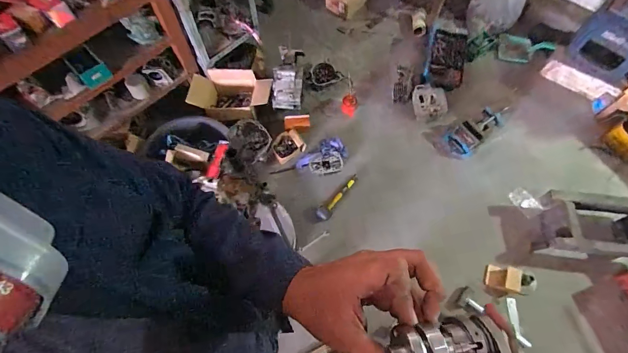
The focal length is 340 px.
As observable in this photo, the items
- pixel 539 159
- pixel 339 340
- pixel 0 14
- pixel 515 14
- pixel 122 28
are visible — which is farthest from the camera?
pixel 515 14

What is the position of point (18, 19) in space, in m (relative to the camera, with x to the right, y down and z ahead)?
(-0.929, -0.495, 1.076)

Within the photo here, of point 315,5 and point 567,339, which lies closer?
point 567,339

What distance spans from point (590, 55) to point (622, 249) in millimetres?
1131

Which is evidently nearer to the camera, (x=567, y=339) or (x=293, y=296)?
(x=293, y=296)

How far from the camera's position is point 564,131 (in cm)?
199.1

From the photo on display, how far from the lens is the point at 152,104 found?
166.8cm

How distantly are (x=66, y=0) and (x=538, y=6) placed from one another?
2.506m

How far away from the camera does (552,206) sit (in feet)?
5.093

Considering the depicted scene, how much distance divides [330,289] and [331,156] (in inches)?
59.16

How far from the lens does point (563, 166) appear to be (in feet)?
5.869

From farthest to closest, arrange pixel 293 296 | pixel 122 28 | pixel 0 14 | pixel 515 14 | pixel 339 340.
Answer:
pixel 515 14 > pixel 122 28 > pixel 0 14 > pixel 293 296 > pixel 339 340

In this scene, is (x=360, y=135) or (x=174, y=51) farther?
(x=360, y=135)

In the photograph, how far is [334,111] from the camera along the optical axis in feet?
6.263

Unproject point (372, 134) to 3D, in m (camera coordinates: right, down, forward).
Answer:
(0.362, -0.256, 2.100)

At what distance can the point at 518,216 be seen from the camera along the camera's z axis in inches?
65.87

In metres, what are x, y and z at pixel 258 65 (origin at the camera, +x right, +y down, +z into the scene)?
(-0.333, -0.664, 2.050)

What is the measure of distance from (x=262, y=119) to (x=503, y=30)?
1.671 m

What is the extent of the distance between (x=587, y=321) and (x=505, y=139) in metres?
0.943

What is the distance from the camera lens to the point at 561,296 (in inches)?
64.11

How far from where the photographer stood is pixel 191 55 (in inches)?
65.75

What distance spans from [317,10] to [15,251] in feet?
8.407

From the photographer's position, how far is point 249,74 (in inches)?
69.54
